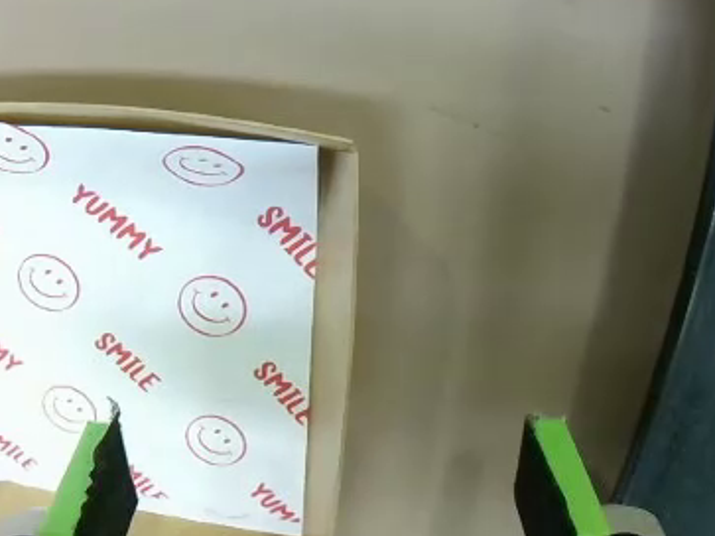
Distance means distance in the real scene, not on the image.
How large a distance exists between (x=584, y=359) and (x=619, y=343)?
0.010 meters

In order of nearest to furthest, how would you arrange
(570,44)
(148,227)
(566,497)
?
(566,497), (570,44), (148,227)

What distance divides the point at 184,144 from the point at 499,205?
72mm

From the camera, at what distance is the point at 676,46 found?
5.66 inches

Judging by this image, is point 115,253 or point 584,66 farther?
point 115,253

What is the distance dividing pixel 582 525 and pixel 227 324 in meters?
0.109

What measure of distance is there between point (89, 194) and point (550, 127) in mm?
106

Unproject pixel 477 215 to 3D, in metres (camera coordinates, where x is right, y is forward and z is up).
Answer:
(0.028, 0.164, 0.012)

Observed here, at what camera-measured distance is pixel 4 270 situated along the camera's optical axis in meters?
0.165

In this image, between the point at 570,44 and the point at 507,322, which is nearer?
the point at 570,44

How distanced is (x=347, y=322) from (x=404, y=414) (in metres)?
0.031

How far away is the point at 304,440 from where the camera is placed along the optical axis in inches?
7.66

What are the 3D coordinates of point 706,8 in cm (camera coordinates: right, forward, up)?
(7.9, 14.0, 5.7)

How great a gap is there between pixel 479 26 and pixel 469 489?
0.126 meters

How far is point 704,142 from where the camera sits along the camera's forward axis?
0.498 ft

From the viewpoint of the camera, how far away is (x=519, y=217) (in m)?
0.163

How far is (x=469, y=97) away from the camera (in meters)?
0.153

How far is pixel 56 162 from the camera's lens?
14.6 cm

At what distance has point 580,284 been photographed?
0.169m

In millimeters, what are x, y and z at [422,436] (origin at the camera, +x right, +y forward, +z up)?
(18, 190, -46)

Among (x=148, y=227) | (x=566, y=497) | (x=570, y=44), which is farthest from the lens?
(x=148, y=227)

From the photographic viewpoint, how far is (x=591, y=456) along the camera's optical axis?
189 mm

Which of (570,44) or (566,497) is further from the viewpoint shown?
(570,44)
